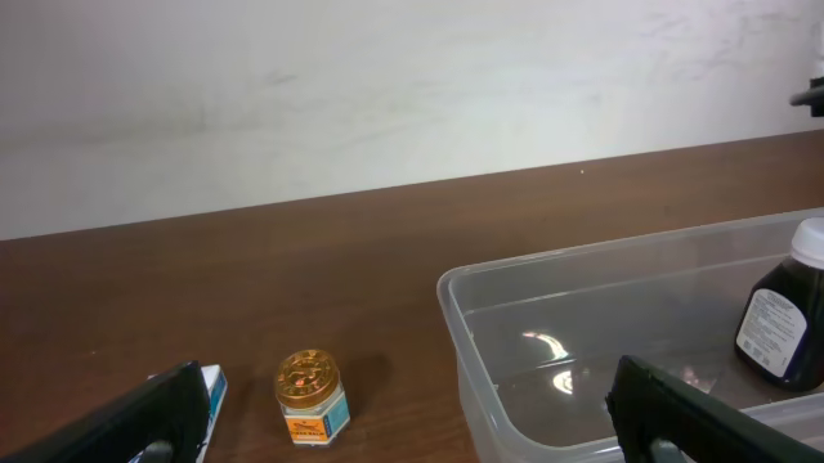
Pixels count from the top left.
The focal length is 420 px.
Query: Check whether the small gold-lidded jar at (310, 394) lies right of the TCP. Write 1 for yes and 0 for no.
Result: 0
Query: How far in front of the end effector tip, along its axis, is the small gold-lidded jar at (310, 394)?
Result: Close to 10.8 cm.
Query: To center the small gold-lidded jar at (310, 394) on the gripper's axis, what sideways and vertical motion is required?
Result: Move 6.0 cm left and 12.2 cm down.
